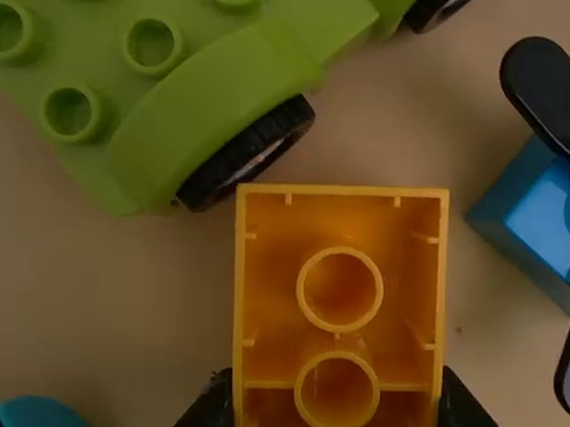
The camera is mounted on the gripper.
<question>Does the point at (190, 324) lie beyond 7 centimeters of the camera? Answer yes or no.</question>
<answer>Yes.</answer>
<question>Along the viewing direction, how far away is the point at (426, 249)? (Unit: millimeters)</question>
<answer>Approx. 79 millimeters.</answer>
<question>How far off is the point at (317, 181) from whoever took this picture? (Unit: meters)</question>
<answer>Approx. 0.104 meters.</answer>
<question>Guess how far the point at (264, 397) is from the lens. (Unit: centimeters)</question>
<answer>Approx. 8.3 centimeters.</answer>
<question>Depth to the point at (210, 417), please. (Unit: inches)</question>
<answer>Approx. 2.9 inches.</answer>
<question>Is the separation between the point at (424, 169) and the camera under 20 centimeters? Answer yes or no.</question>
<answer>Yes.</answer>
